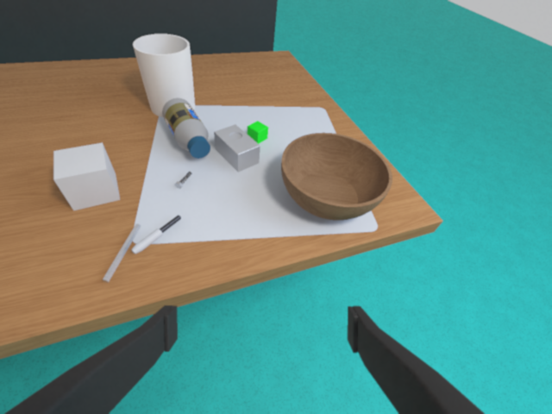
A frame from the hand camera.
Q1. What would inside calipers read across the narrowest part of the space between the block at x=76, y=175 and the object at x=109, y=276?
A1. 5.2 centimetres

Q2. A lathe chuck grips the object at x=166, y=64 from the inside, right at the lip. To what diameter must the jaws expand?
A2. 7.6 centimetres

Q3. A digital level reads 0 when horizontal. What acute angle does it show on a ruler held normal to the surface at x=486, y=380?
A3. 90 deg

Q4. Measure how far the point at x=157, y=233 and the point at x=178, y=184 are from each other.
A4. 8.1 centimetres

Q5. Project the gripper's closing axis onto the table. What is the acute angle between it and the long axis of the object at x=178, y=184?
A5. 68 deg

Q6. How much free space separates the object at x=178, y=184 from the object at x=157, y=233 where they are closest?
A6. 4.9 centimetres

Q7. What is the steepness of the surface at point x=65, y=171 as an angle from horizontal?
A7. 0 deg

